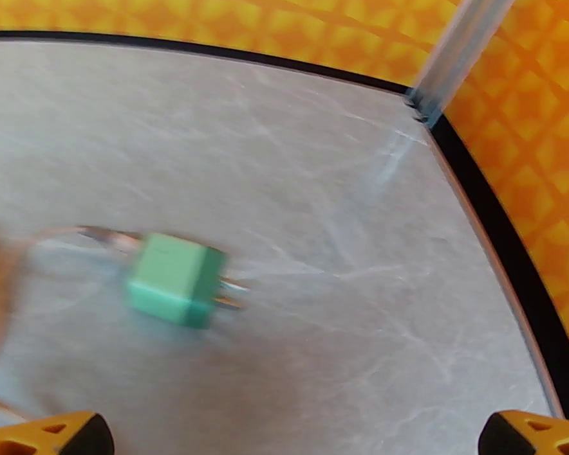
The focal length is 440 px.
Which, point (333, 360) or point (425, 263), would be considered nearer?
point (333, 360)

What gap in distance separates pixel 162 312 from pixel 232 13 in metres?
0.328

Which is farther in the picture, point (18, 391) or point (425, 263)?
point (425, 263)

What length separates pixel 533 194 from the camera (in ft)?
1.286

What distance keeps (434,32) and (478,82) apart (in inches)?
3.19

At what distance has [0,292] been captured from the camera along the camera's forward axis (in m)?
0.195

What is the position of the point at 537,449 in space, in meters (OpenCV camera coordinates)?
(0.051, 0.045, 0.066)

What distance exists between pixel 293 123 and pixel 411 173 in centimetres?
11.7

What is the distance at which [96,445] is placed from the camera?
3.23 inches

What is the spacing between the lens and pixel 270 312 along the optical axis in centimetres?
24.9

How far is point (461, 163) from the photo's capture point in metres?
0.495

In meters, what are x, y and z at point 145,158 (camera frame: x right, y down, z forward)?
(-0.098, -0.048, 0.292)

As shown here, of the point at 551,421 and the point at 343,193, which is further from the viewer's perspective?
the point at 343,193

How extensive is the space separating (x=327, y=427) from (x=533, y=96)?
386 mm

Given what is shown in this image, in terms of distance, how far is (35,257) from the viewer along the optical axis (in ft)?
0.707

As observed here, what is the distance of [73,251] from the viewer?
0.228 meters

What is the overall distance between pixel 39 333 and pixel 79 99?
19.8 centimetres

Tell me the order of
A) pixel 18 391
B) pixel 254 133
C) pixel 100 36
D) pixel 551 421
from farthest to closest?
1. pixel 100 36
2. pixel 254 133
3. pixel 18 391
4. pixel 551 421

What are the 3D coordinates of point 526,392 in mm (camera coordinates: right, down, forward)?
(181, 125, 267)

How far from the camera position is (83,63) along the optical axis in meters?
0.337

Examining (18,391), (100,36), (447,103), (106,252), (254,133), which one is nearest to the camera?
(18,391)

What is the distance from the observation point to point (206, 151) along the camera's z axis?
1.035 feet
